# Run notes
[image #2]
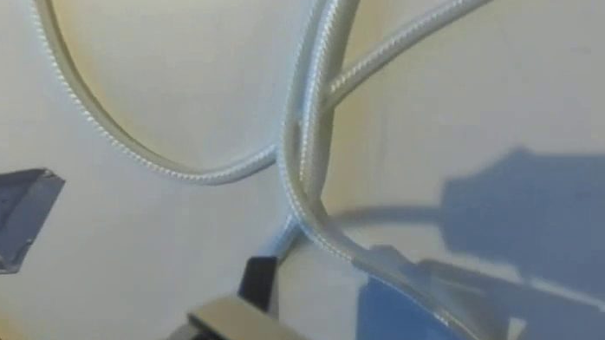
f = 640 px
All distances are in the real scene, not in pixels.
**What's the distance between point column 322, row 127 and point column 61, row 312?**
13.0 cm

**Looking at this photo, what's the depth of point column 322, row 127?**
22.6 cm

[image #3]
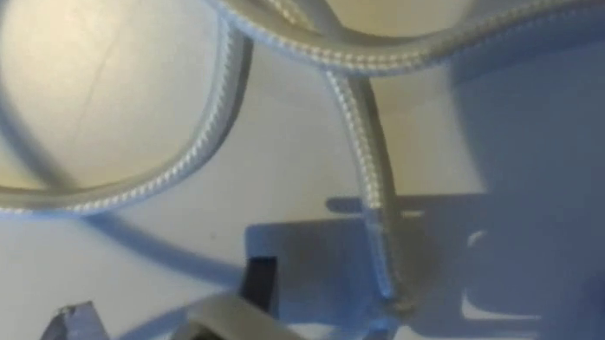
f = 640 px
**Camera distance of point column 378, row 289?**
16.2 cm

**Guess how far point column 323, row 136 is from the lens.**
15.1 cm

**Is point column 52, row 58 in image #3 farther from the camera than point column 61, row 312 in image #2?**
No

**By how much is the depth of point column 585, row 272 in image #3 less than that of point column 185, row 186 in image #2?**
7.8 cm

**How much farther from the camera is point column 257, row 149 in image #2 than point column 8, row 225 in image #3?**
6.9 cm

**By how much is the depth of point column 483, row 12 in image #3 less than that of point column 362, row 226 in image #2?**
9.3 cm

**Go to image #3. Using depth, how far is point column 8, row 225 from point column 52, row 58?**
4.4 cm

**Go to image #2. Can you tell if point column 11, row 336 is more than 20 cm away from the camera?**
Yes

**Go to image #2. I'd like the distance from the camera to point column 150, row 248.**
24.6 cm

